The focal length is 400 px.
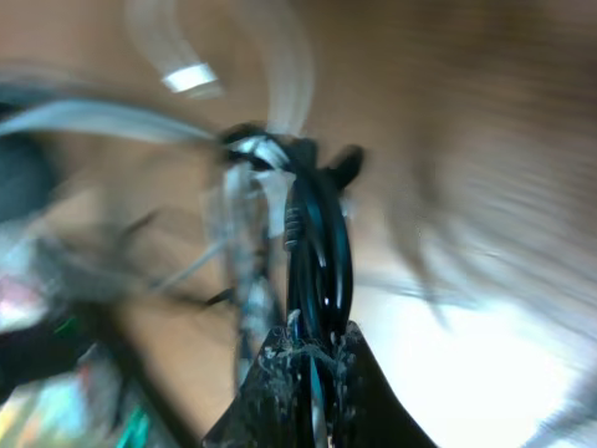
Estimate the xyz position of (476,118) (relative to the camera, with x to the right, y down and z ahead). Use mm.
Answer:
(74, -43, 165)

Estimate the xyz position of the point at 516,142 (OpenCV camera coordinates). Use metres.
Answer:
(0.085, -0.032, 0.154)

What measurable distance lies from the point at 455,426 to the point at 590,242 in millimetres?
95

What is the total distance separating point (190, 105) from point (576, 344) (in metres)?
0.29

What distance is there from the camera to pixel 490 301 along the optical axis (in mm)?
163

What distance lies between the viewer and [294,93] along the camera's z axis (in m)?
0.24

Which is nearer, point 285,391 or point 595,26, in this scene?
point 285,391

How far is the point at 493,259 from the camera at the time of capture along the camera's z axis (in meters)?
0.16

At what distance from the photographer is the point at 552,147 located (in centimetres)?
14.6

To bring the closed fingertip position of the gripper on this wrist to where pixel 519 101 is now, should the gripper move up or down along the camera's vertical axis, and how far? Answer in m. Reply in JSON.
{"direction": "up", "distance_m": 0.082}

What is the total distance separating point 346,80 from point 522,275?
0.13m

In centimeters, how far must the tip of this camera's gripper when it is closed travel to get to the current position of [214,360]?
22.5

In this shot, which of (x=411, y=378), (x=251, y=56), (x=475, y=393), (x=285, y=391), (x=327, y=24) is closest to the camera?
(x=285, y=391)

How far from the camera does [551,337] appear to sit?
0.15m

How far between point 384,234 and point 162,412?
266 mm

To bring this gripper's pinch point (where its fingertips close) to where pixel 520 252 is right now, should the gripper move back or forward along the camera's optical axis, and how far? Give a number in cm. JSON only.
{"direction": "forward", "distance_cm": 5.9}

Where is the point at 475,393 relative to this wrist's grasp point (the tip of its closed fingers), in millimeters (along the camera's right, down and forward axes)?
(73, 37, 73)

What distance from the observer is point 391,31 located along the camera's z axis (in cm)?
19.1

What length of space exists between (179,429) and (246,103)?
0.26m

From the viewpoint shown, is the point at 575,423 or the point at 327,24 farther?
the point at 327,24

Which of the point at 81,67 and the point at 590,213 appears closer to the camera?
the point at 590,213

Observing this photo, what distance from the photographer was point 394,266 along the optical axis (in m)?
0.19

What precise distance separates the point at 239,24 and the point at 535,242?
0.745ft

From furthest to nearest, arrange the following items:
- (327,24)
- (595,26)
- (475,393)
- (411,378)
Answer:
(327,24) → (411,378) → (475,393) → (595,26)

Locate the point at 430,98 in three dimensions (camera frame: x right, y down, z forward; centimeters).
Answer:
(5.9, -5.6, 17.8)

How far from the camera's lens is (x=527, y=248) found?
0.501 feet

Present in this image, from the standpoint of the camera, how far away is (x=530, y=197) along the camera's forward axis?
15.1cm
